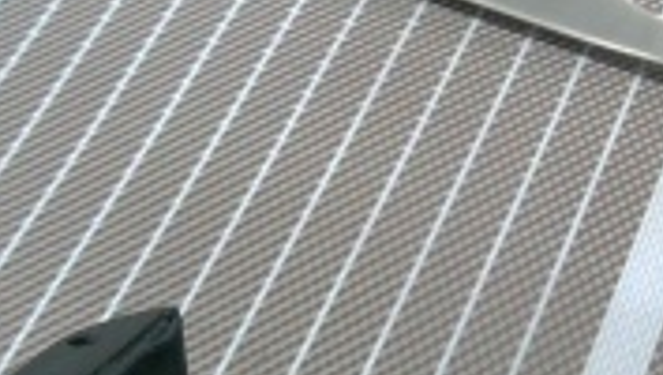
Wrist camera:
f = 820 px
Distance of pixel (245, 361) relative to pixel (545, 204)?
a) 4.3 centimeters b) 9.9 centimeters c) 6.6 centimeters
c
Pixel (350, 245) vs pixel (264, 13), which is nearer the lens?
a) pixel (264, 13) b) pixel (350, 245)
b
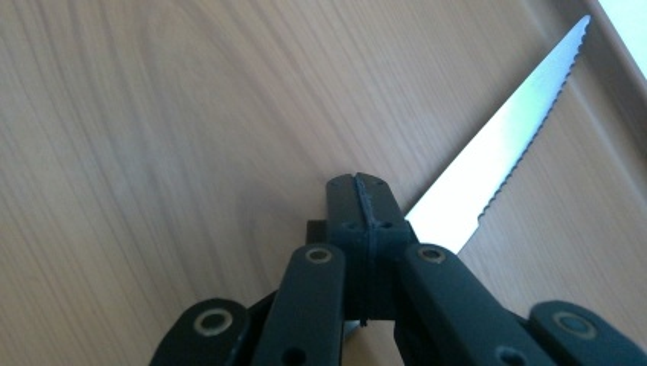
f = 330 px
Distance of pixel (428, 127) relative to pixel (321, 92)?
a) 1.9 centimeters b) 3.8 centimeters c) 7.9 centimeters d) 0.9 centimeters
b
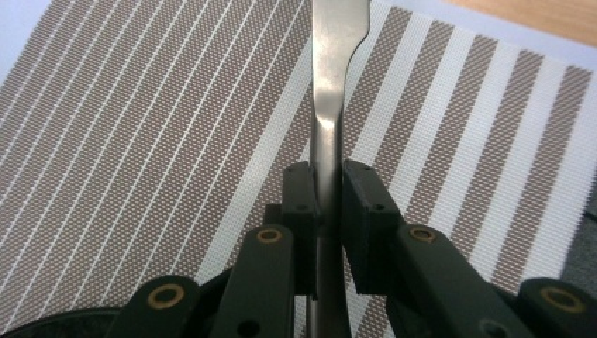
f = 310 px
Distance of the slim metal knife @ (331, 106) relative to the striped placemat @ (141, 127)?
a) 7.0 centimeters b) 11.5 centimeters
b
